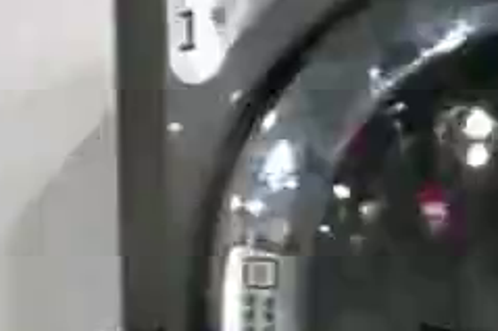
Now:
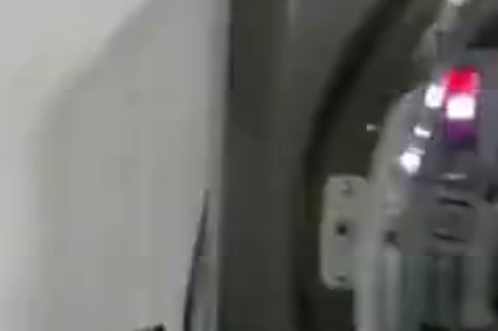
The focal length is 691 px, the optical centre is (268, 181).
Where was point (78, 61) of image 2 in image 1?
[42, 176]
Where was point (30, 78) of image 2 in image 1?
out of view
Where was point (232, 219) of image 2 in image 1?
[131, 304]
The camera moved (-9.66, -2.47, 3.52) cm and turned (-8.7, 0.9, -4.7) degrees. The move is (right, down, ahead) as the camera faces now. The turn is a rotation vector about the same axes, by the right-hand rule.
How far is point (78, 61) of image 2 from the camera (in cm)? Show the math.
In image 1: (42, 176)
Lens distortion: small
Corrected for the turn = (42, 176) rotated by (8.7, -0.9, 4.7) degrees = (32, 50)
Shift in x = 32 − 78 = -46 px
Pixels from centre = 32 − 268 = -236 px
Depth = (focal length × move right − pixels from centre × move ahead) ÷ shift = (691 × (-9.66) − (-236) × 3.52) ÷ (-46) = (-6675.06 − (-830.72)) ÷ (-46) = -5844.34 ÷ (-46) = 127.1 cm
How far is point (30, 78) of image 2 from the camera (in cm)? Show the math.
In image 1: out of view, so can't triangulate
Depth by eye ≈ 124.8 cm
